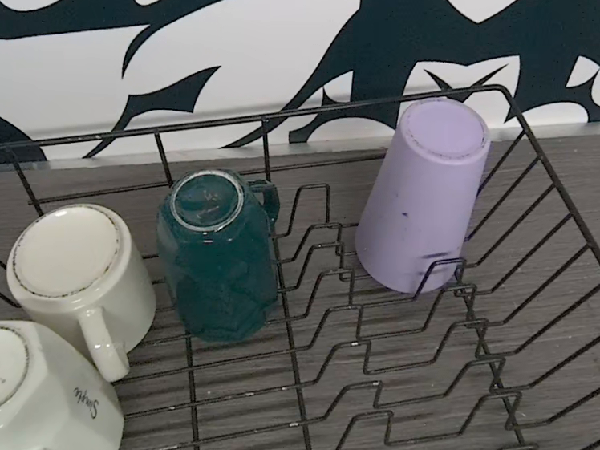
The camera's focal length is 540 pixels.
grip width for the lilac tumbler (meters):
0.071
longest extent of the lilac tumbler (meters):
0.151
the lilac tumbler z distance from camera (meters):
0.376
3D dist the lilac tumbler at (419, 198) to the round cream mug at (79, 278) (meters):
0.233
